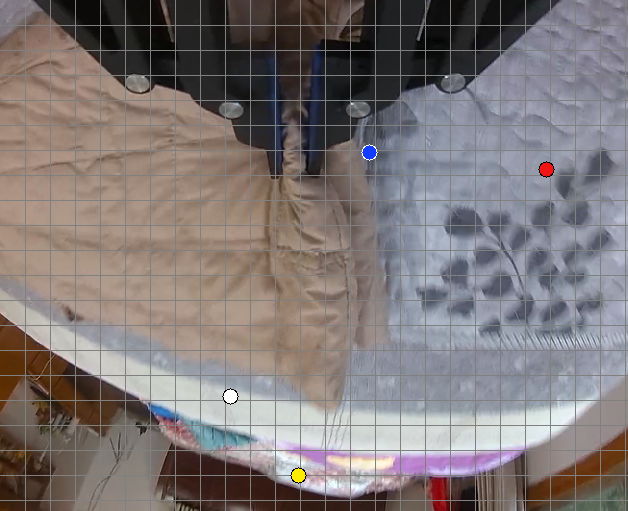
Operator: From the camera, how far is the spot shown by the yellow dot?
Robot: 162.9 cm
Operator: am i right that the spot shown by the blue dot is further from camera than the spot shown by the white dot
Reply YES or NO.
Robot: NO
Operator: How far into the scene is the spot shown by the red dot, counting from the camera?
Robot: 13.8 cm
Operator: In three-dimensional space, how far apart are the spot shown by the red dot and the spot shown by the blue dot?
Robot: 11.2 cm
